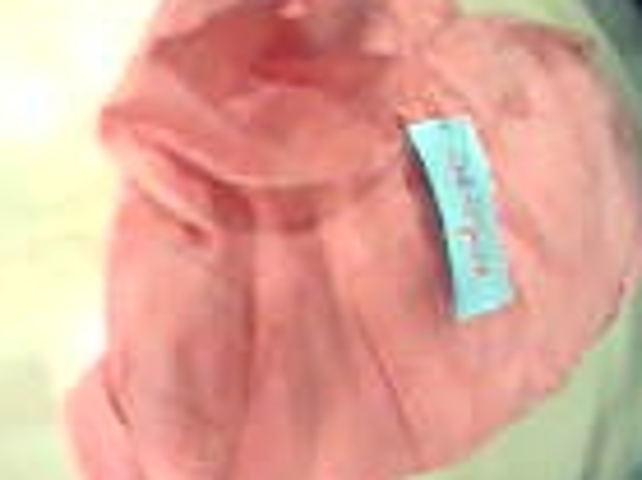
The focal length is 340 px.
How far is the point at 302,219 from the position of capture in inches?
6.56

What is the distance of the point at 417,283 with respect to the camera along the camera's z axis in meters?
0.180

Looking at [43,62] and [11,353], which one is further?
[43,62]

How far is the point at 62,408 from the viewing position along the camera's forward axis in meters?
0.142

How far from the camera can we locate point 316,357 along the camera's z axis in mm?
155

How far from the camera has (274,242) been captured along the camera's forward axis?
0.164m

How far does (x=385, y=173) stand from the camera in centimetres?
18.0

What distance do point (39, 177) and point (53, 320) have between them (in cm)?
8.4

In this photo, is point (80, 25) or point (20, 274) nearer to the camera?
point (20, 274)

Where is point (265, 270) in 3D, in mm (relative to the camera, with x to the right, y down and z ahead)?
(-24, 13, 159)

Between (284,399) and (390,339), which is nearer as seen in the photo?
(284,399)

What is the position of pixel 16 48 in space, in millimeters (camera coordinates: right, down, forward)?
(-157, -135, 150)

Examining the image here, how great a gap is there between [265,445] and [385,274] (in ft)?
0.312

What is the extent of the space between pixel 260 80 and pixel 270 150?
38 millimetres

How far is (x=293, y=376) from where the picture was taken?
5.62 inches

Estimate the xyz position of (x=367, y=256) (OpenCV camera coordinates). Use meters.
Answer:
(0.021, 0.007, 0.177)

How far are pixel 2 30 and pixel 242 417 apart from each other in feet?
0.876

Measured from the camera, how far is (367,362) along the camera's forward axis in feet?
0.567

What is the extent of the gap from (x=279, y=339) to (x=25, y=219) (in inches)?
5.96

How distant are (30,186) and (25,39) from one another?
3.95 inches

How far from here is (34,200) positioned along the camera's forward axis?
14.7 centimetres
